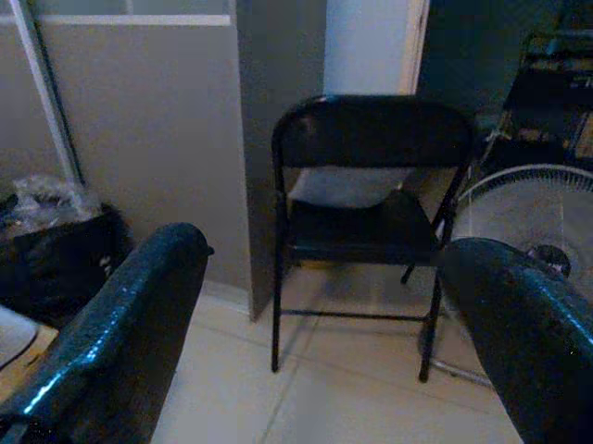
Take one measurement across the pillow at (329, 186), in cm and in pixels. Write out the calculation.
Real span ≈ 25.5 cm
Edge pixels: (294, 186), (394, 188)
Span in pixels = √((394 - 294)² + (188 - 186)²) = 100 px
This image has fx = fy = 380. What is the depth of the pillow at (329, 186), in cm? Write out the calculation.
Distance = focal length × real span / span in pixels = 380 × 25.5 / 100 = 96.9 cm
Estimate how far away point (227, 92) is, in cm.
88.4
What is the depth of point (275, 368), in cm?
99.5
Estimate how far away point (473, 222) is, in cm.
89.5
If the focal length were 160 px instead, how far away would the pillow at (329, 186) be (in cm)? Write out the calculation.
Distance = focal length × real span / span in pixels = 160 × 25.5 / 100 = 40.8 cm
